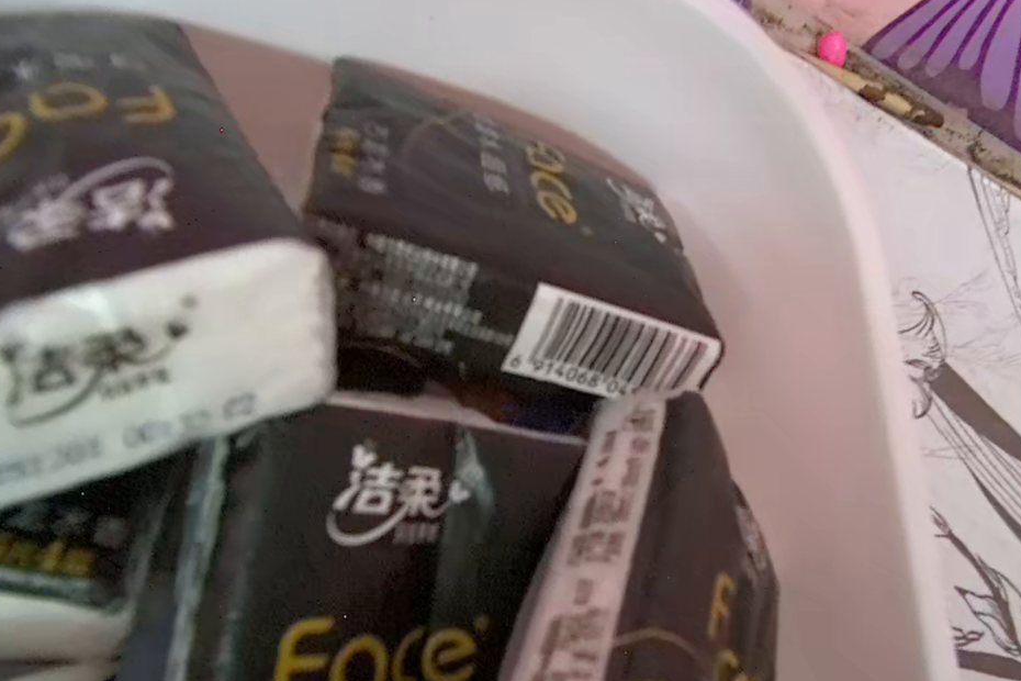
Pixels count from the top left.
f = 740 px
**Which is horizontally closer to the right edge of the image, the barcode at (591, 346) or the black packet at (12, 287)?
[A] the black packet
[B] the barcode**
B

**An arm moving in from the image's right side grabs the first object it reaches horizontally. Which is it, the barcode or the black packet at (12, 287)?
[A] the barcode
[B] the black packet**
A

**In the OpenGL convention, where the camera looks down the negative z axis, which object has a z value nearer to zero, the barcode or the black packet at (12, 287)?
[A] the barcode
[B] the black packet**
B

